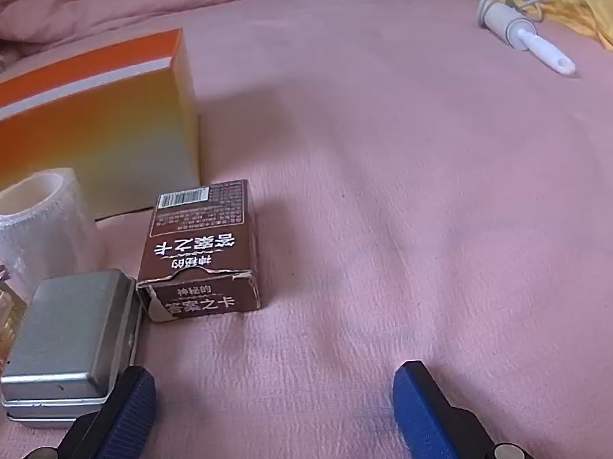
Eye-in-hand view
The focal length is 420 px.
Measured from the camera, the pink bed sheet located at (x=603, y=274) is 12.2 centimetres away.
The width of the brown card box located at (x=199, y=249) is 3.9 centimetres.
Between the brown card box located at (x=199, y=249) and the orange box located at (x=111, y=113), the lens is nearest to the brown card box.
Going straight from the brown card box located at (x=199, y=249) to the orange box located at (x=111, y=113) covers 7.9 centimetres.
